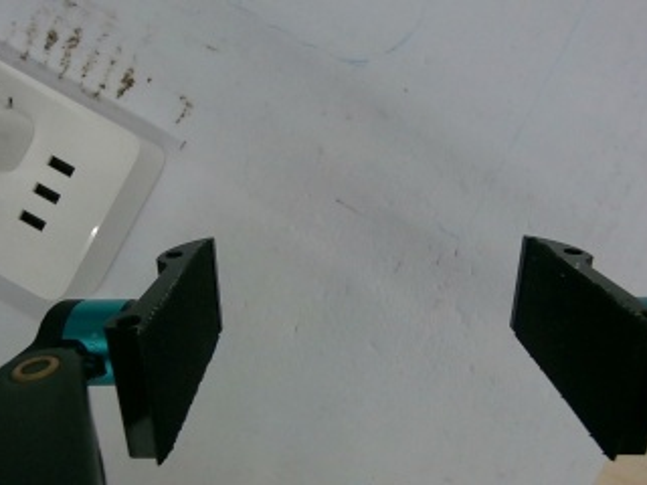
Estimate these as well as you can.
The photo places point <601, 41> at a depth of 9 inches.
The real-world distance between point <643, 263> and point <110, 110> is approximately 11 inches.
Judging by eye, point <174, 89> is 9 inches from the camera.
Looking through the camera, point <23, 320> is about 9 inches away.
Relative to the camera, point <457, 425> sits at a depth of 9 inches.
